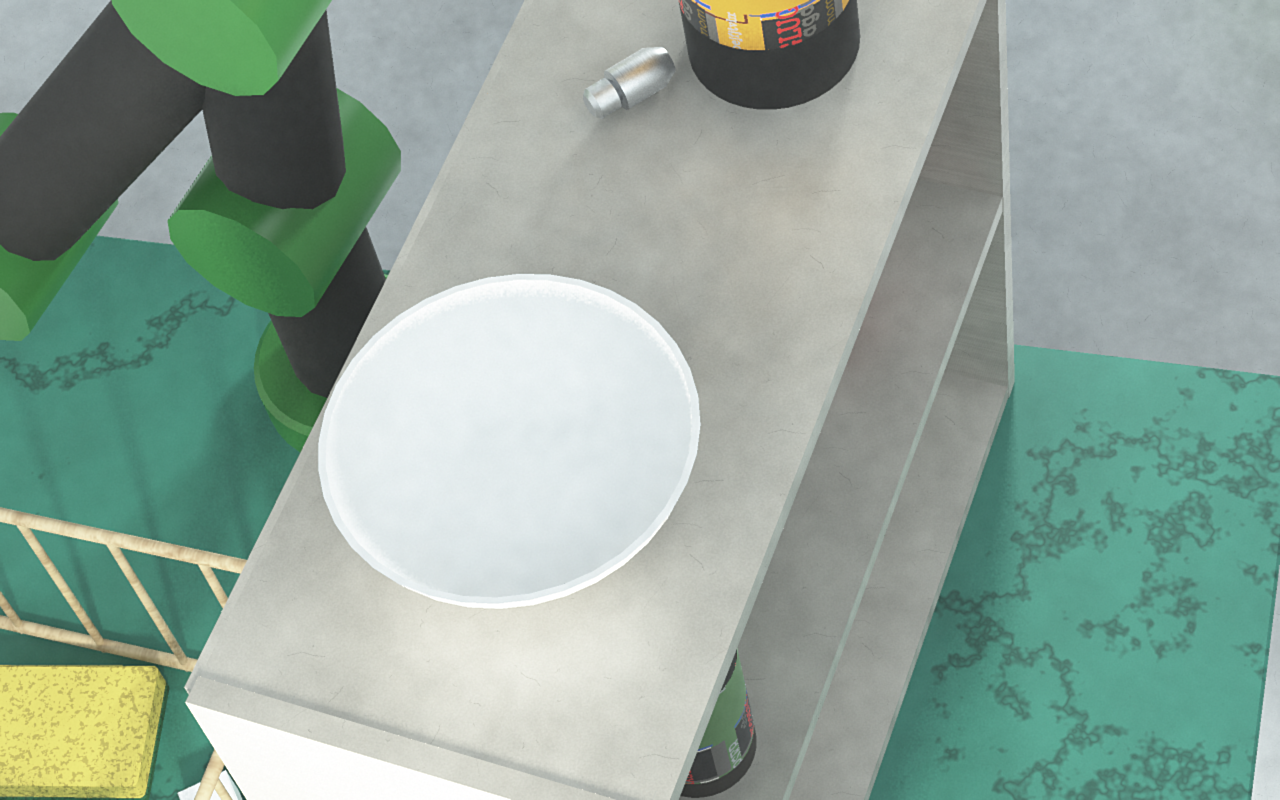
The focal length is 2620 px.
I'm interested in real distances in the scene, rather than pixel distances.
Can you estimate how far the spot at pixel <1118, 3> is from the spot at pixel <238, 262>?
4.8 feet
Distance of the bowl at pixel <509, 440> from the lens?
3.5 feet
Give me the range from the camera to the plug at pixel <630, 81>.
3.7 feet
